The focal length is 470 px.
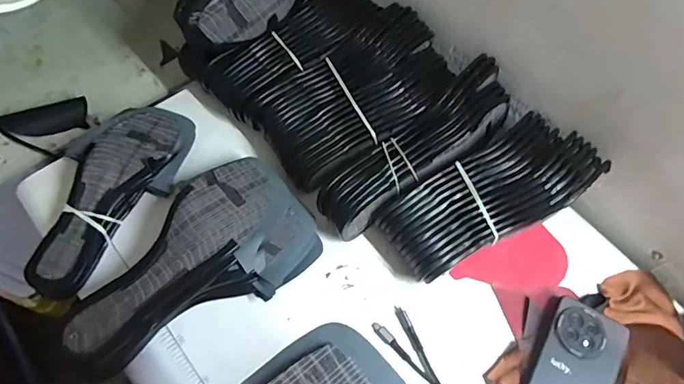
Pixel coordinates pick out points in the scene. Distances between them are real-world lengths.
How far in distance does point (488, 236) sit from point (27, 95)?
65.1 centimetres

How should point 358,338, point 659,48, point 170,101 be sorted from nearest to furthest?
point 358,338
point 659,48
point 170,101

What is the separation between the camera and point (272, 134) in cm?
55.1

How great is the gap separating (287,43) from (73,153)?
0.287m

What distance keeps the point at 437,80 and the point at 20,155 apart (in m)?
0.555

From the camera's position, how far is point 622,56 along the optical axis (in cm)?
45.5

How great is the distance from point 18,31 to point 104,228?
44.2 cm

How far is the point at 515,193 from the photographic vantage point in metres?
0.508

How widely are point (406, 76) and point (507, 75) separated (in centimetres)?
13.5

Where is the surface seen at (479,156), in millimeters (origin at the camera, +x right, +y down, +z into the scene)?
(153, -39, 518)

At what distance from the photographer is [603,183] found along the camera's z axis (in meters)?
0.573

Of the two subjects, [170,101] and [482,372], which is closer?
[482,372]

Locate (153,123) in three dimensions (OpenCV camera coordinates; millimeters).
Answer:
(-229, -83, 567)

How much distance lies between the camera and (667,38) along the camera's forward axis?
0.408 m

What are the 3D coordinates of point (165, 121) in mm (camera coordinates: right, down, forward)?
(-217, -86, 572)

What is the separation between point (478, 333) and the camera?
0.513 metres

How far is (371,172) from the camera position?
1.704ft

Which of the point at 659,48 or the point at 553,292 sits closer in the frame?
the point at 659,48

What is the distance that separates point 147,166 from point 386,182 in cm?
27.2

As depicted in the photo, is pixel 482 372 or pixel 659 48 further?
pixel 482 372

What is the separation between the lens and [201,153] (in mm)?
592

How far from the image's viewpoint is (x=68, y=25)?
744mm

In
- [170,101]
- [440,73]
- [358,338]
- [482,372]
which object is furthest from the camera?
[170,101]
